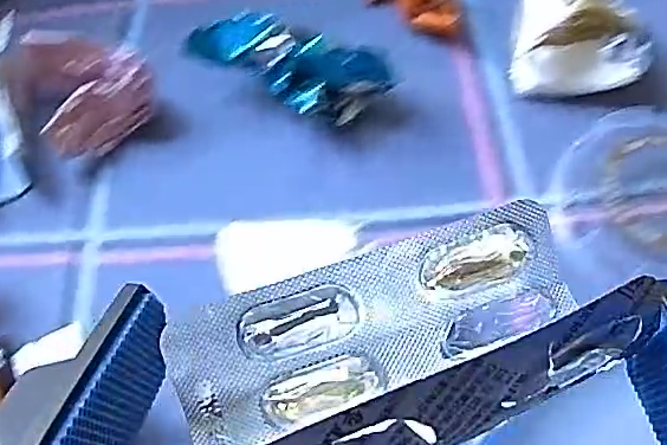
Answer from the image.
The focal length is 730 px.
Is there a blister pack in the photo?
Yes, there is.

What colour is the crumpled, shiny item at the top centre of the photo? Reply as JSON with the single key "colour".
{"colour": "teal blue"}

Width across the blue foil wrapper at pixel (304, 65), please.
32 millimetres.

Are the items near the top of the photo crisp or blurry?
Blurry

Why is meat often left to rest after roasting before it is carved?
Resting helps the meat hold on to its juices when it is cut.

